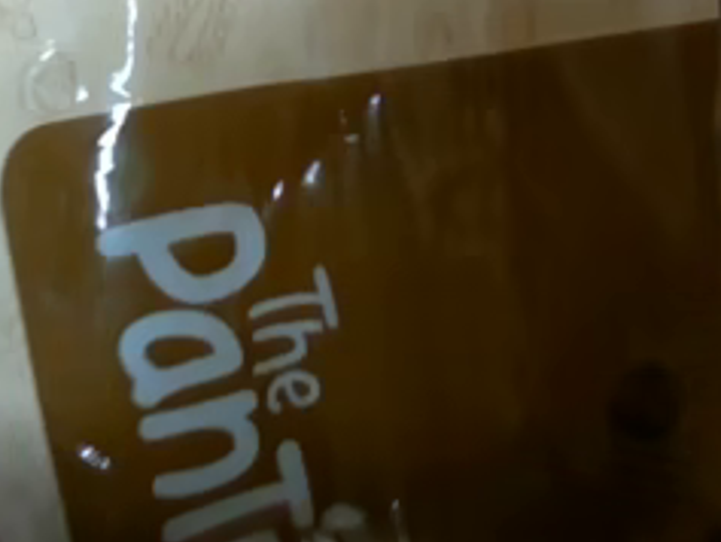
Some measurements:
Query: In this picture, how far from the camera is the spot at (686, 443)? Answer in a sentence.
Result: Seen from the camera, the spot at (686, 443) lies at a depth of 0.104 meters.
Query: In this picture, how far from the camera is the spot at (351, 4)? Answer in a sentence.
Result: The distance from the camera to the spot at (351, 4) is 0.089 meters.
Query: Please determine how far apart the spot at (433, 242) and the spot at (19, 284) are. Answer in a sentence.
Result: The spot at (433, 242) and the spot at (19, 284) sit about 0.039 meters from each other.
